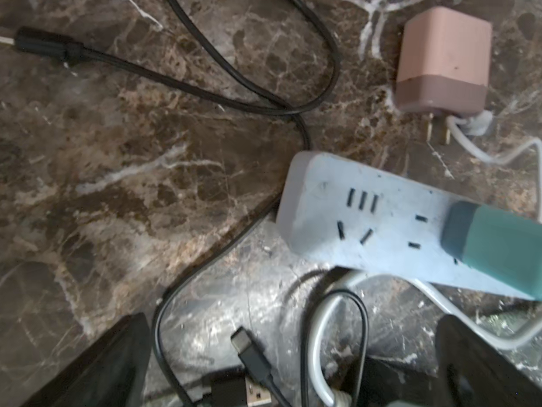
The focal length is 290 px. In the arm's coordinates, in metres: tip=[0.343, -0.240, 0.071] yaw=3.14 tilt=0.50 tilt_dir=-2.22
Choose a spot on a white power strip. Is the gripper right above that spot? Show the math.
White power strip: pixel (361, 217)
Where the gripper would land: (253, 261)
Offset right in the image ~ 0.043 m
Offset up in the image ~ 0.025 m
Image right, in the arm's axes = (cos(yaw), sin(yaw)) = (cos(3.14), sin(3.14)) = (-1.000, 0.002)
Image up, in the arm's axes = (-sin(yaw), cos(yaw)) = (-0.002, -1.000)
Move = offset right * image right + offset up * image up = 0.043 * (-1.000, 0.002) + 0.025 * (-0.002, -1.000) = (-0.043, -0.025) m
Goal = tip + move = (0.343, -0.240) + (-0.043, -0.025) = (0.300, -0.265) m
Length of the move = sqrt((-0.043)**2 + (-0.025)**2) = 0.050 m
Lined up (within 0.02 m)? 0.050 >= 0.02, so no
